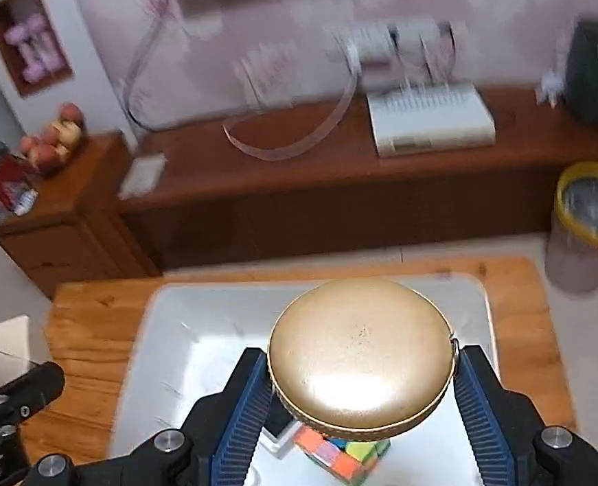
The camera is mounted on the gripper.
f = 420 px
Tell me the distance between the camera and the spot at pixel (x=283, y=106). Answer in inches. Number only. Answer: 52.2
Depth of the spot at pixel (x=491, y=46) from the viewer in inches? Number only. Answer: 43.2
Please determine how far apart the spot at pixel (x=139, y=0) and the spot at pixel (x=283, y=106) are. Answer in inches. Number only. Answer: 23.5
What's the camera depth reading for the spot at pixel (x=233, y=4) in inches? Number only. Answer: 42.8
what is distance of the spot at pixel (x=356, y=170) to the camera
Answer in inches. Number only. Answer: 40.5
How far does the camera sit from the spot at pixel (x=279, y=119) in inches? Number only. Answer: 50.1
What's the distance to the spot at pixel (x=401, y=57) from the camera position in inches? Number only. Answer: 46.1
